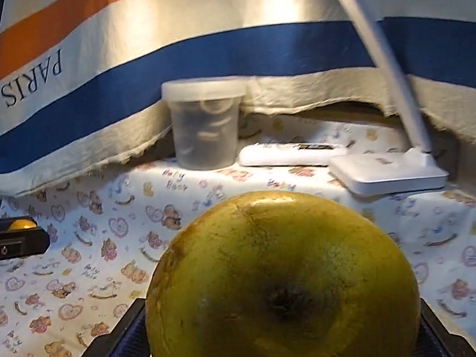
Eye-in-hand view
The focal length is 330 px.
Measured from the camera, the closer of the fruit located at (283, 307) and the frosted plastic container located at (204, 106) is the fruit.
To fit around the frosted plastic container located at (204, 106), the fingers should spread 8.1 cm.
